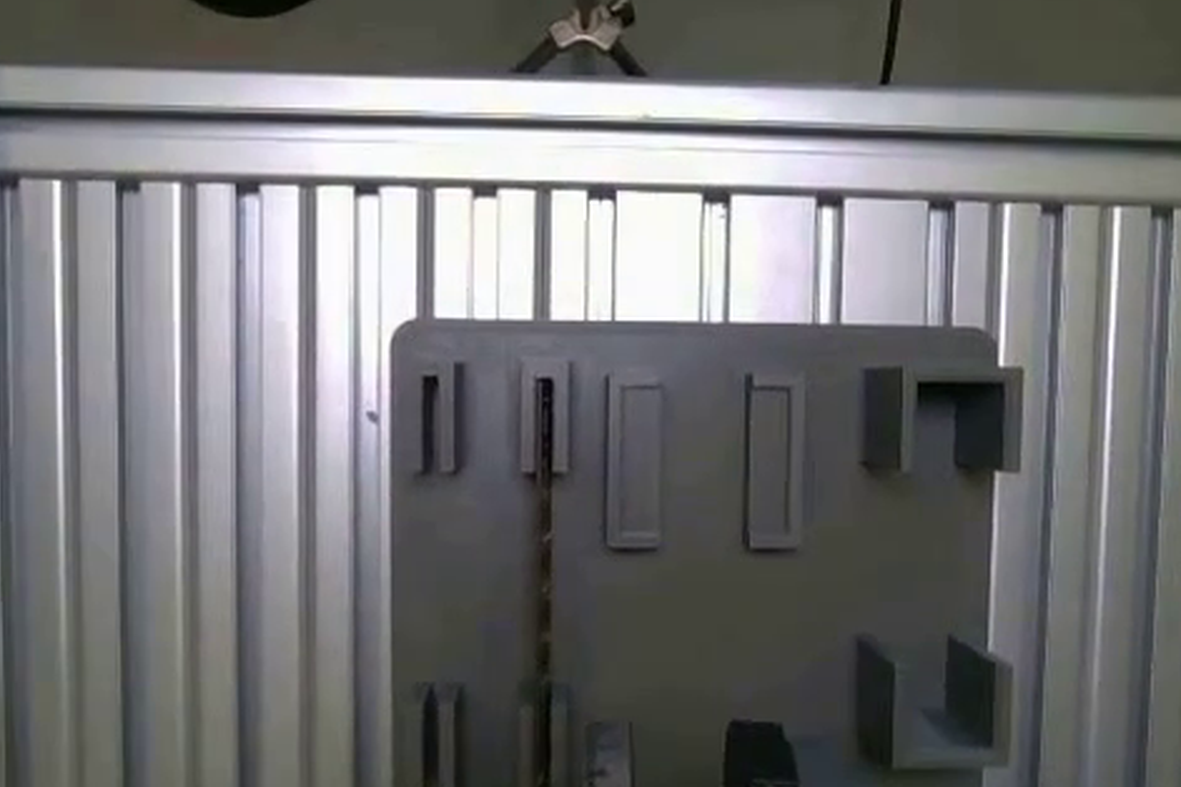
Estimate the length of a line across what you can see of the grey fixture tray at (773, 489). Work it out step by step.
True size ≈ 20.4 cm
Edge pixels: (391, 626), (983, 634)
Apparent size = √((983 − 391)² + (634 − 626)²) = 592 px
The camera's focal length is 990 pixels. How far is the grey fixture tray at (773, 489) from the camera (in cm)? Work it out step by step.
Distance = focal length × true size / apparent size = 990 × 20.4 / 592 = 34.1 cm
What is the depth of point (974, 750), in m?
0.31
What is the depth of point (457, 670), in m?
0.34
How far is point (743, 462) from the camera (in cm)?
33.5
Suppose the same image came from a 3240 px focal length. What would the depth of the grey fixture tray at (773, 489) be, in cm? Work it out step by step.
Distance = focal length × true size / apparent size = 3240 × 20.4 / 592 = 111.6 cm
